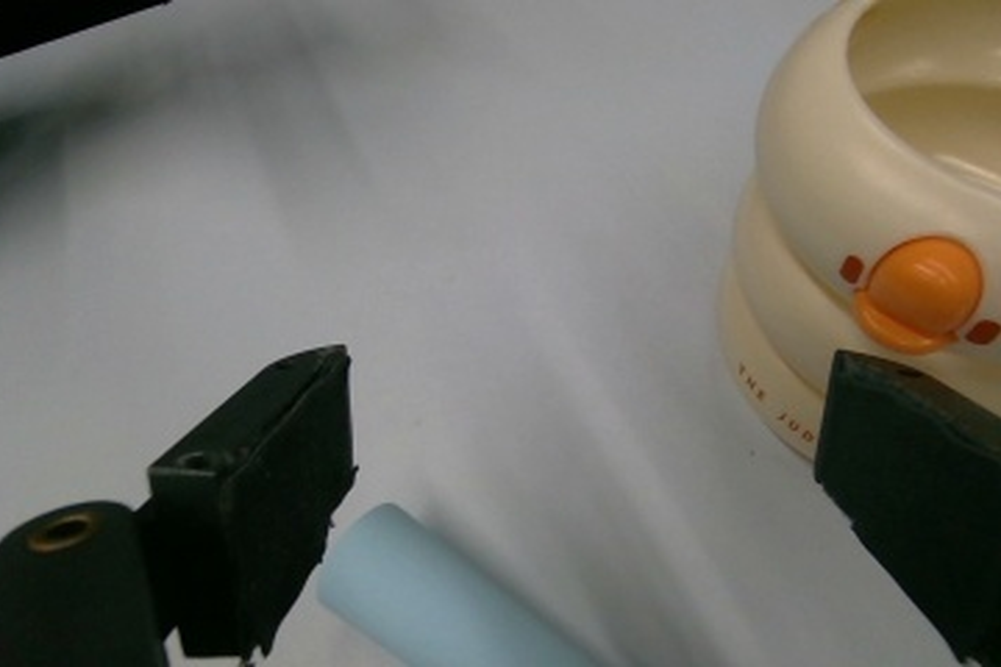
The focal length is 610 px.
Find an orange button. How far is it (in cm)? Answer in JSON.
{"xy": [916, 301], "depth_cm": 10.2}
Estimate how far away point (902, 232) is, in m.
0.101
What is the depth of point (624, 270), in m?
0.222
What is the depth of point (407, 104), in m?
0.290
